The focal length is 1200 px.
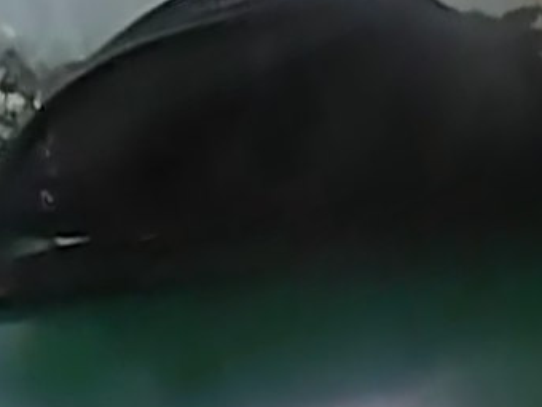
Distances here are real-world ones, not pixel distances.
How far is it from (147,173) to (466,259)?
14.8cm

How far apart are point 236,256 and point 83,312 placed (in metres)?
0.07

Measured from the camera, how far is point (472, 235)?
0.53 m

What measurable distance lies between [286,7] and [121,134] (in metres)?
0.08

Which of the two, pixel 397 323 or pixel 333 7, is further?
pixel 397 323

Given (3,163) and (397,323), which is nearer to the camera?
(3,163)

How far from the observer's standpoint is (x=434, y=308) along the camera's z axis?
0.53m

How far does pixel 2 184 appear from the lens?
485mm

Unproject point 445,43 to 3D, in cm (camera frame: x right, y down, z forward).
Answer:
(7.3, -6.6, 50.6)

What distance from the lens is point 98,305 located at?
504 millimetres

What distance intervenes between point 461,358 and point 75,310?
175mm

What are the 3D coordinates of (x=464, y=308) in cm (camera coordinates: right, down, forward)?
(8.7, 4.7, 53.8)

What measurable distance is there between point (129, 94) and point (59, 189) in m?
0.05

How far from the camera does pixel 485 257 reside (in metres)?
0.53

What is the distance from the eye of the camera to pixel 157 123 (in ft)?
1.55

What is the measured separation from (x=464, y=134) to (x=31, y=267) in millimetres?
194

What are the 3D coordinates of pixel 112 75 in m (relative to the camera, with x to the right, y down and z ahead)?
(-0.061, -0.049, 0.465)

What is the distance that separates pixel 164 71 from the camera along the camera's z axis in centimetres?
46.7

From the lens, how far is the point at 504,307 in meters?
0.55

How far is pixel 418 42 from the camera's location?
1.644ft

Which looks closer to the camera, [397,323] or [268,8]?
[268,8]
